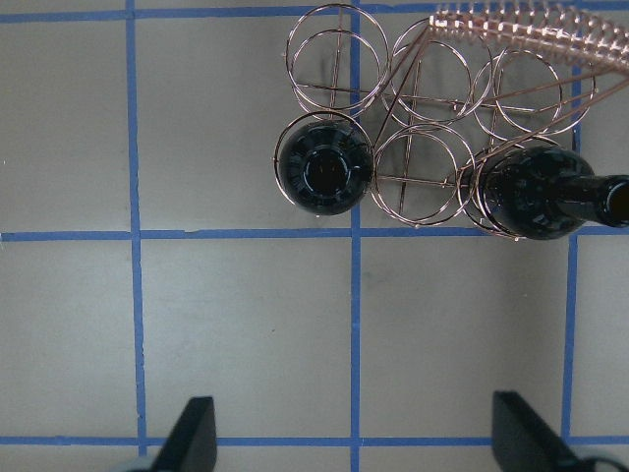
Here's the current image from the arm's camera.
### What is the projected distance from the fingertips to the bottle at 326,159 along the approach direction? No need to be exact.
89 mm

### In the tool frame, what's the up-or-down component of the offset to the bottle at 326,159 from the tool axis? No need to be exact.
up 91 mm

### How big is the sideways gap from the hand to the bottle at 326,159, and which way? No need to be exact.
left 7 mm

